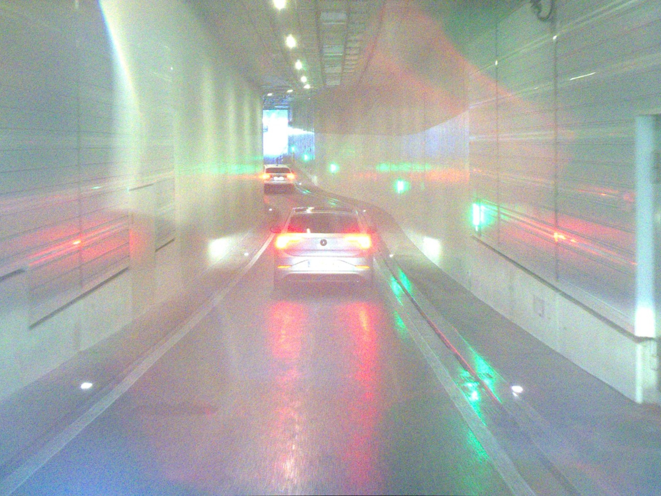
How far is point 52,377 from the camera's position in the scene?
12.5m

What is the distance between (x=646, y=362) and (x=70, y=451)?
14.6 ft

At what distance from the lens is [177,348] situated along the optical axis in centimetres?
1537

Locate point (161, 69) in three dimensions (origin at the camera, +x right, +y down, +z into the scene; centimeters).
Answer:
(-241, -253, 2021)

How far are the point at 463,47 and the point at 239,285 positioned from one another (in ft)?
20.1

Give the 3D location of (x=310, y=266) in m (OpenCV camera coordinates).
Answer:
(-0.33, 0.30, 22.99)

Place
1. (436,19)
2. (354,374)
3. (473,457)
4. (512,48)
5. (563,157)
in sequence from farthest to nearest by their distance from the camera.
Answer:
(436,19) → (354,374) → (512,48) → (563,157) → (473,457)

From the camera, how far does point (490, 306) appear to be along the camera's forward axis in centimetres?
2132

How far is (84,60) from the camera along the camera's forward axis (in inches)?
554

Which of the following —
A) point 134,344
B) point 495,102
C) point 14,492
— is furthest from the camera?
point 495,102

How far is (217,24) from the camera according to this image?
27.0m

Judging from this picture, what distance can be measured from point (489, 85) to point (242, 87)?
52.2 ft

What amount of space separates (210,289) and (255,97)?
58.4 ft

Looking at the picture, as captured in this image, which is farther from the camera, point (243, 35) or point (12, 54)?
point (243, 35)

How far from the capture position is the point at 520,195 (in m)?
18.1

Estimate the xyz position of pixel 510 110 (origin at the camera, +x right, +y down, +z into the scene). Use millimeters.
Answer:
(2399, -1817, 18807)

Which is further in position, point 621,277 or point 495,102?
point 495,102

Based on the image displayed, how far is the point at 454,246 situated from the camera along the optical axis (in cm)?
2906

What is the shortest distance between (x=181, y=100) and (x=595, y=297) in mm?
11145

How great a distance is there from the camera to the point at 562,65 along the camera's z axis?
47.9 ft

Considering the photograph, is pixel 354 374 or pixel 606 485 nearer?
pixel 606 485

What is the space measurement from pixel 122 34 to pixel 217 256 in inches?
489

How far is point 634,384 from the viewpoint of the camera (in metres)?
11.1
